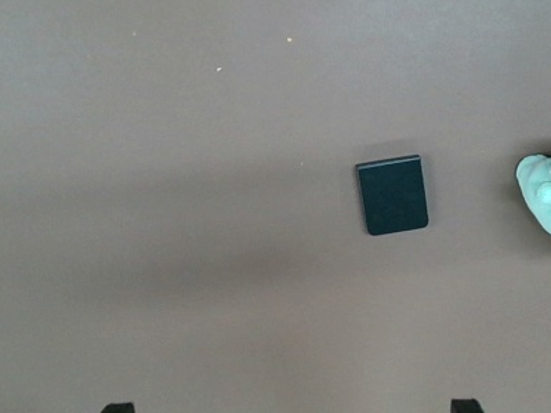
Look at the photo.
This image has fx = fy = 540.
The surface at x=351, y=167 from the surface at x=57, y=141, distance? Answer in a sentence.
My estimate is 33.8 centimeters.
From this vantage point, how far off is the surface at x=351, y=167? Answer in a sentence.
The surface at x=351, y=167 sits about 60.2 centimeters away.
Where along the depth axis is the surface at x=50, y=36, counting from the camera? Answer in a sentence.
It's roughly 61.1 centimeters from the lens.
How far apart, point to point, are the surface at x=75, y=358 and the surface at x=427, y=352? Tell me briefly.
roughly 44.9 centimeters
